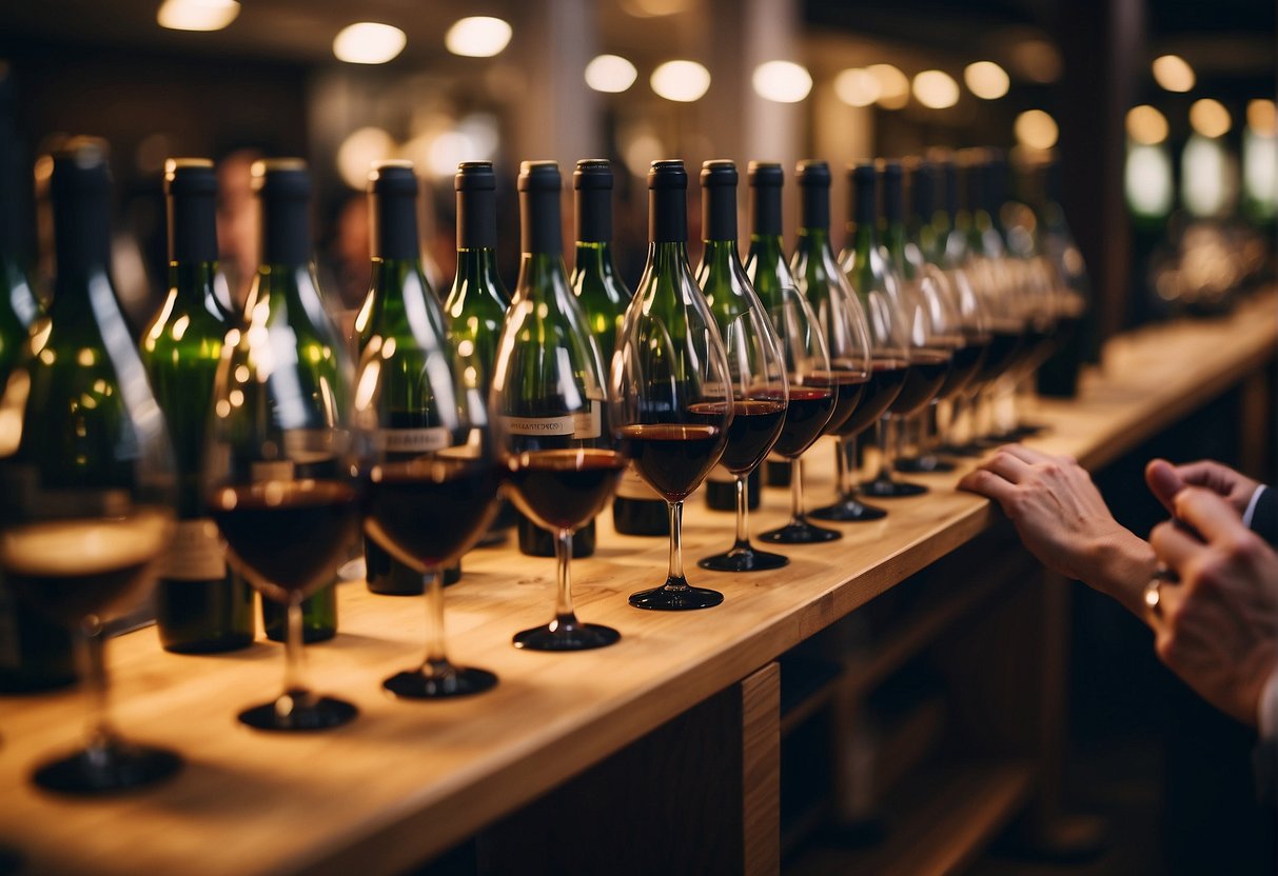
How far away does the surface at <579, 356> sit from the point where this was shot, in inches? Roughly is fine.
47 in
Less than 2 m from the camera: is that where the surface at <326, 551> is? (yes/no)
yes
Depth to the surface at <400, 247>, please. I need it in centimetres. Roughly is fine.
109 cm
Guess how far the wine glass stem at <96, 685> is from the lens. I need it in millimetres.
989 mm
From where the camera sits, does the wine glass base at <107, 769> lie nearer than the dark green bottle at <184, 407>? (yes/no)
yes
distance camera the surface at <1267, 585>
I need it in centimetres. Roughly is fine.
119 cm
